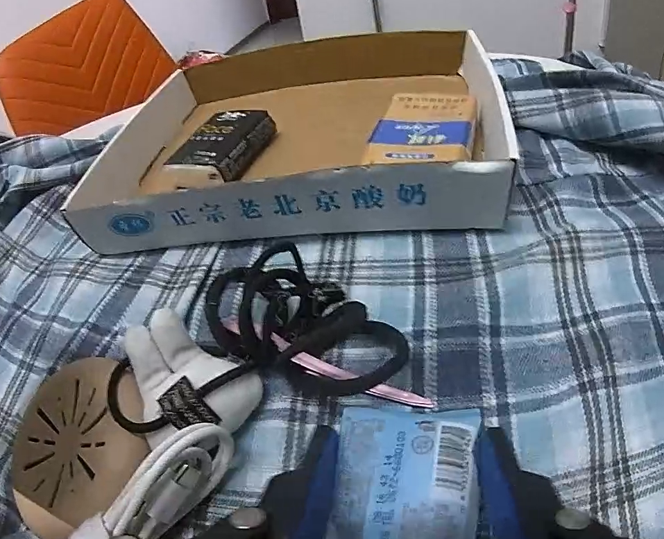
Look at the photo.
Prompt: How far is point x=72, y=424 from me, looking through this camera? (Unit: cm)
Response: 14.1 centimetres

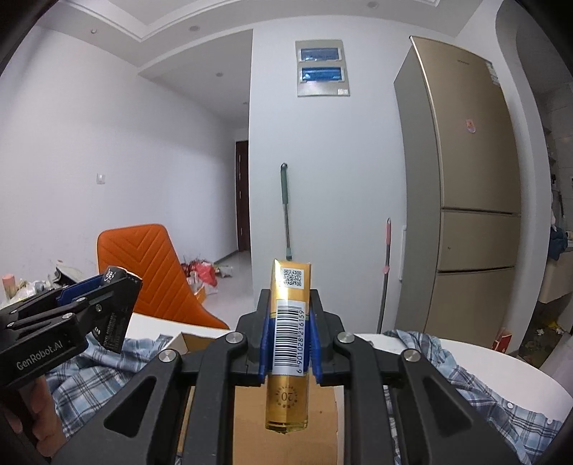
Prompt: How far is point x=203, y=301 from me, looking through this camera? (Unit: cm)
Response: 214.3 centimetres

